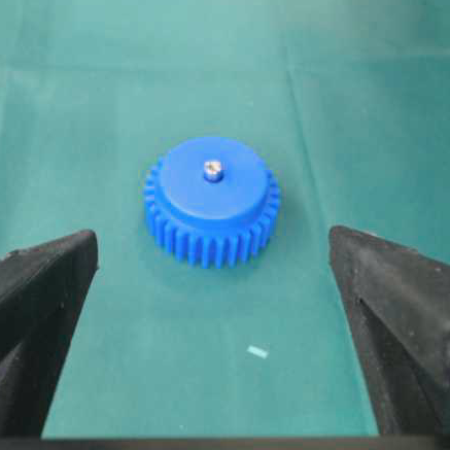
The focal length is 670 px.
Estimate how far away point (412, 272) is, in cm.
11.0
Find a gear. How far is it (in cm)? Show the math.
Location: (212, 193)
Endpoints: (144, 202), (279, 202)
Size in pixels = 279 - 144 = 135 px
Physical size ≈ 8.8 cm
Distance from the camera = focal length · physical size / size in pixels = 670 · 8.8 / 135 = 43.7 cm
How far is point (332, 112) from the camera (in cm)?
52.3
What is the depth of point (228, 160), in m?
0.442
